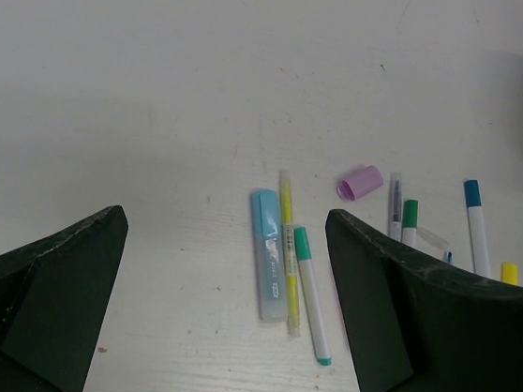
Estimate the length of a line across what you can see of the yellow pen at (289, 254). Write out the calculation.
True size ≈ 15.3 cm
Edge pixels: (284, 170), (295, 335)
Size in the image = √((295 - 284)² + (335 - 170)²) = 165 px
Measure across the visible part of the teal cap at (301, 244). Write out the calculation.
True size ≈ 3.0 cm
Edge pixels: (298, 227), (304, 259)
Size in the image = √((304 - 298)² + (259 - 227)²) = 33 px
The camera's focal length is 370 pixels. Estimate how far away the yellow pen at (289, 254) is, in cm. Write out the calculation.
Distance from the camera = focal length · true size / size in the image = 370 · 15.3 / 165 = 34.3 cm
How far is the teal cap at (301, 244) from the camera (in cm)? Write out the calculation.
Distance from the camera = focal length · true size / size in the image = 370 · 3.0 / 33 = 33.6 cm
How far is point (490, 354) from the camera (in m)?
0.056
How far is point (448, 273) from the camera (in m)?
0.082
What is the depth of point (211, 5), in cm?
40.3
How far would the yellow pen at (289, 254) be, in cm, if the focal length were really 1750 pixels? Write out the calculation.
Distance from the camera = focal length · true size / size in the image = 1750 · 15.3 / 165 = 162.3 cm
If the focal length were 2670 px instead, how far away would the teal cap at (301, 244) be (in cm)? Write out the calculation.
Distance from the camera = focal length · true size / size in the image = 2670 · 3.0 / 33 = 242.7 cm
